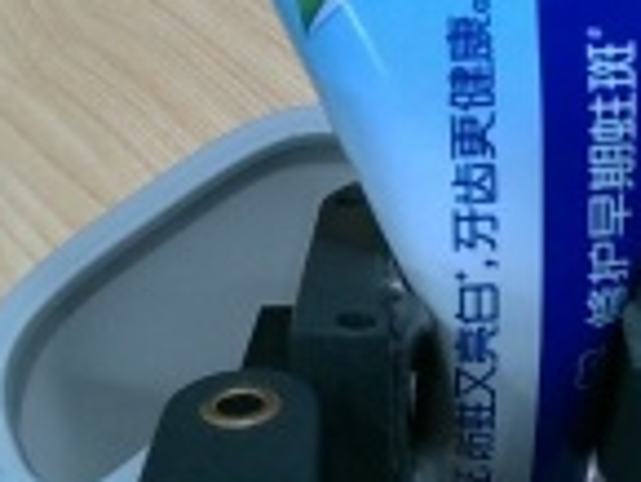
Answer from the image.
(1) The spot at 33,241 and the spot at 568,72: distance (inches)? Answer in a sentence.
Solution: As the crow flies, the spot at 33,241 to the spot at 568,72 is 9 in.
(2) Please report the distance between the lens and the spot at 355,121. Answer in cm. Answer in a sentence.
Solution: Measured from the camera, the spot at 355,121 is 8 cm away.
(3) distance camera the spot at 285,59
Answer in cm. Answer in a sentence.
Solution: The distance between the lens and the spot at 285,59 is 31 cm.
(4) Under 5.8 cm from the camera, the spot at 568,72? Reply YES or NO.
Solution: NO
